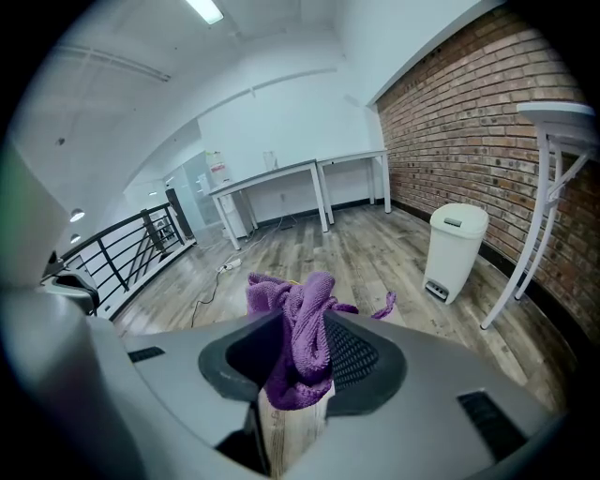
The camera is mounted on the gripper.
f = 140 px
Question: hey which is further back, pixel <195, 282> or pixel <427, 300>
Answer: Pixel <195, 282>

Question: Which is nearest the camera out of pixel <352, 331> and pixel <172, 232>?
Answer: Pixel <352, 331>

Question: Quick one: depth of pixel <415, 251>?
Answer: About 856 mm

